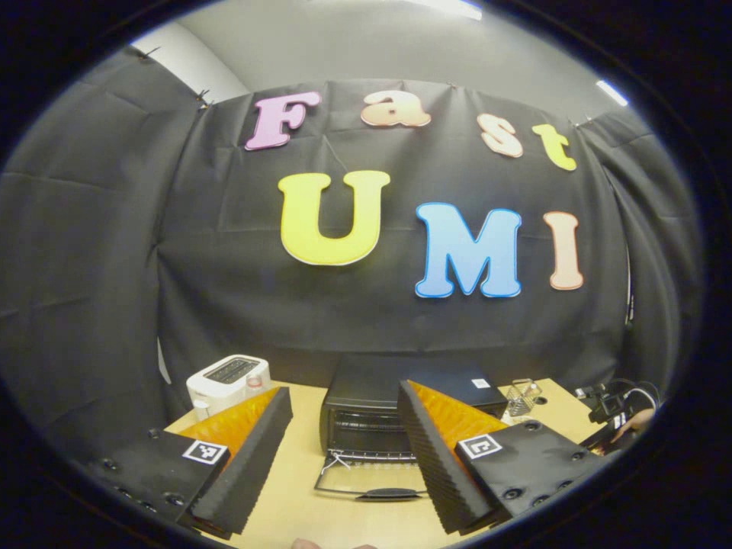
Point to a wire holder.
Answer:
(519, 396)

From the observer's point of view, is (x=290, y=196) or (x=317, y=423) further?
(x=290, y=196)

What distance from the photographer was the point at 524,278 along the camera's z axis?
2.297ft

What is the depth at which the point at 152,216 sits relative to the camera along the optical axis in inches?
24.75

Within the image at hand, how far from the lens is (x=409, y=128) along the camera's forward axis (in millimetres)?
701

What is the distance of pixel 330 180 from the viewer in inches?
28.22

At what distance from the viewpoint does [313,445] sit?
42.3 cm

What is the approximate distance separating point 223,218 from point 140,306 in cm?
48.0

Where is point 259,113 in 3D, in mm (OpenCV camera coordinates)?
(-411, -769, 732)

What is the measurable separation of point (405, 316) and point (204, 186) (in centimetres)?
89.3

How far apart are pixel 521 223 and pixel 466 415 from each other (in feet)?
2.696

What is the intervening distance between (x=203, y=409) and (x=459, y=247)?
2.735 feet

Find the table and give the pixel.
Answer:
(298, 503)

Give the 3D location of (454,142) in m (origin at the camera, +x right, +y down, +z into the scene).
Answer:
(0.323, -0.516, 0.697)

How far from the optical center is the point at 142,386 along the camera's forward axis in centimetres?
49.9

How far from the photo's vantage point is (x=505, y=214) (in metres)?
0.699

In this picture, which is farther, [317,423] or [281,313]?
[281,313]

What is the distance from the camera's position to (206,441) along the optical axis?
63 millimetres

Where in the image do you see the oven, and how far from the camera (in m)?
(382, 396), 0.390 m

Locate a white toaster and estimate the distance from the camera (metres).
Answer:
(226, 377), 0.444 metres
